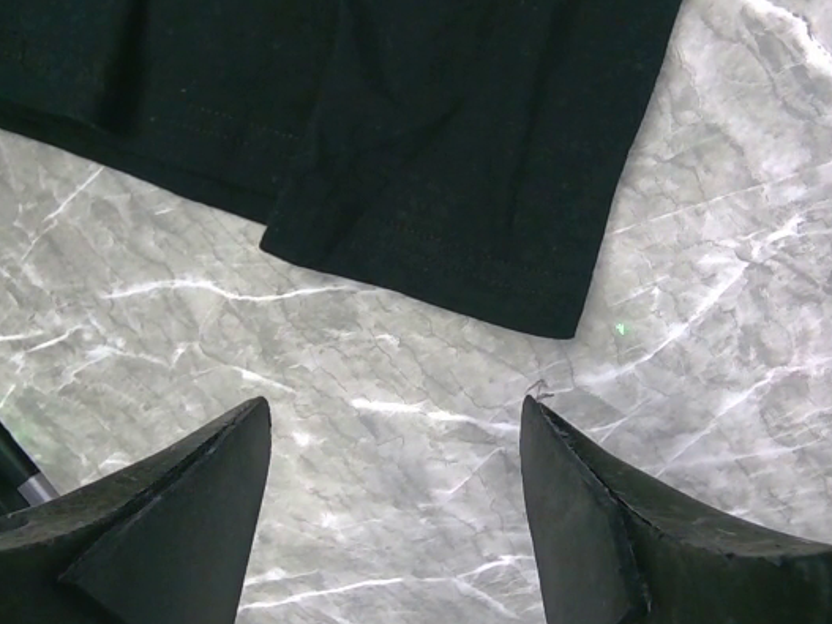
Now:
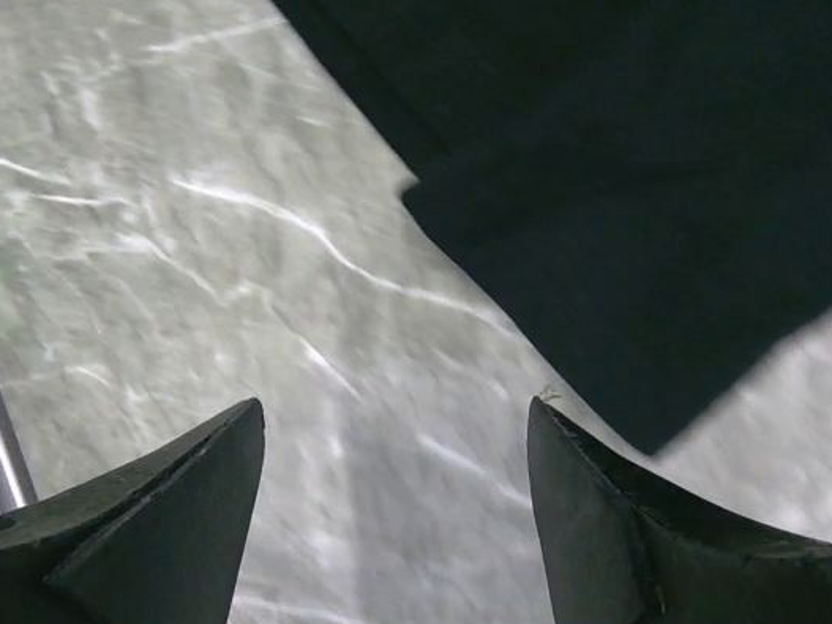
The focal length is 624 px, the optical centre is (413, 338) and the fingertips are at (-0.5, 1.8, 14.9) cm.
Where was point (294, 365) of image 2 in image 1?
[240, 389]
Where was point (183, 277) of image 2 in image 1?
[139, 360]
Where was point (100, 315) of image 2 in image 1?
[101, 415]
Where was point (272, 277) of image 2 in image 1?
[194, 332]
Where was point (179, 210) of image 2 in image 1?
[115, 315]
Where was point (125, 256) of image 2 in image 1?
[97, 365]
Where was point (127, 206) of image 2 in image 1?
[83, 329]
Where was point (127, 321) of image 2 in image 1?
[120, 411]
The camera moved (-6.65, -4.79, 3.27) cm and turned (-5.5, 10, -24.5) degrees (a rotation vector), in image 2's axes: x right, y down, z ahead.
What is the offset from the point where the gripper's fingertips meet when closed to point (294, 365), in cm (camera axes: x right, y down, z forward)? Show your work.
In image 1: (240, 389)
Lens distortion: small
Corrected for the turn = (240, 389) rotated by (5.5, -10, 24.5) degrees = (125, 226)
Parallax in x = 125 - 294 = -169 px
Pixels from centre = 125 - 413 = -288 px
Depth = (focal length * move right - pixels from centre * move ahead) / parallax = (624 * (-6.65) - (-288) * 3.27) / (-169) = (-4149.6 - (-941.76)) / (-169) = -3207.84 / (-169) = 19.0 cm
Right of the camera = (x - centre x) * depth / focal length = (294 - 413) * 19.0 / 624 = -3.6 cm
Down from the camera = (y - centre y) * depth / focal length = (365 - 338) * 19.0 / 624 = 0.8 cm
From the fingertips = (right, down, depth) - fingertips = (-3.6, 0.8, 19.0) - (-0.5, 1.8, 14.9) = (-3.1, -1.0, 4.1) cm
Would the fingertips close on that exact spot? no
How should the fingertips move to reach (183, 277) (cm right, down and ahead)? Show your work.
In image 1: (139, 360)
Lens distortion: small
Corrected for the turn = (139, 360) rotated by (5.5, -10, 24.5) degrees = (27, 148)
Parallax in x = 27 - 183 = -156 px
Pixels from centre = 27 - 413 = -386 px
Depth = (focal length * move right - pixels from centre * move ahead) / parallax = (624 * (-6.65) - (-386) * 3.27) / (-156) = (-4149.6 - (-1262.22)) / (-156) = -2887.38 / (-156) = 18.5 cm
Right of the camera = (x - centre x) * depth / focal length = (183 - 413) * 18.5 / 624 = -6.8 cm
Down from the camera = (y - centre y) * depth / focal length = (277 - 338) * 18.5 / 624 = -1.8 cm
From the fingertips = (right, down, depth) - fingertips = (-6.8, -1.8, 18.5) - (-0.5, 1.8, 14.9) = (-6.3, -3.6, 3.6) cm
Would the fingertips close on that exact spot? no
